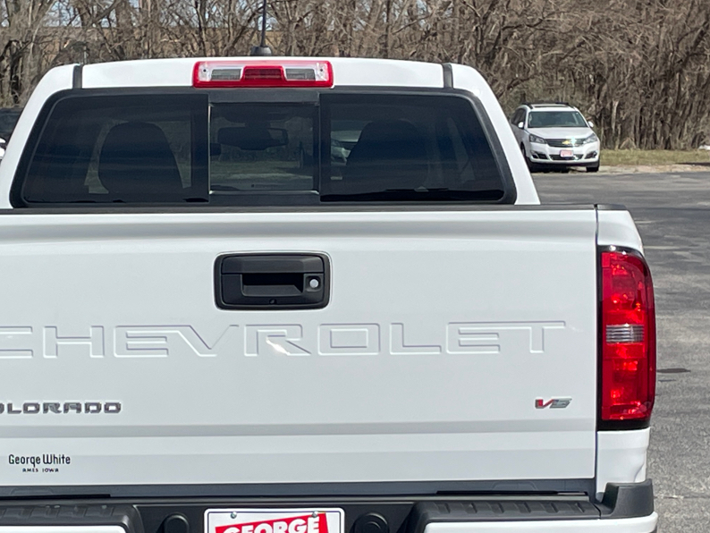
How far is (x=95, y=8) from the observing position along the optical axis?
48.7 metres

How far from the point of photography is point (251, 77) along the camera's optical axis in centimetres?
547

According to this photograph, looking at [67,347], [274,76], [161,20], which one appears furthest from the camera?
[161,20]

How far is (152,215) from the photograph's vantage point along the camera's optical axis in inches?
168

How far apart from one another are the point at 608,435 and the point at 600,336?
0.85 feet

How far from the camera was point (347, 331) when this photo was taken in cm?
431

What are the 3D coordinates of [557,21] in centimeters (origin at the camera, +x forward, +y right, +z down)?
(5002, 593, -716)

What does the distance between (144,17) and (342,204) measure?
145 feet

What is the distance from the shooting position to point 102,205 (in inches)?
191

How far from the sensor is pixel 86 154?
5655 mm

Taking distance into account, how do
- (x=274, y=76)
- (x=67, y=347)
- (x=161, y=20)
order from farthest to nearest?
(x=161, y=20)
(x=274, y=76)
(x=67, y=347)

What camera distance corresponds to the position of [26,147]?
560 cm

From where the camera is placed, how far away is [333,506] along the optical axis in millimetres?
4295

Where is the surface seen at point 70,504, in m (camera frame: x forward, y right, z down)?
(4.26, -0.73, 0.61)

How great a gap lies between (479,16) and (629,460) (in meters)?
46.2

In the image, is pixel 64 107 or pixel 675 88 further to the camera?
pixel 675 88

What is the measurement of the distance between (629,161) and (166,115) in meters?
40.3

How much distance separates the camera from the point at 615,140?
5318 centimetres

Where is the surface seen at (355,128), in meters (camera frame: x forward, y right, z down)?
(5.64, 0.00, -0.46)

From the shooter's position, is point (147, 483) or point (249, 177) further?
point (249, 177)

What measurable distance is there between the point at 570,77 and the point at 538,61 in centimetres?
164

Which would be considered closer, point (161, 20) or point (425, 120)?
point (425, 120)

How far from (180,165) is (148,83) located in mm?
303
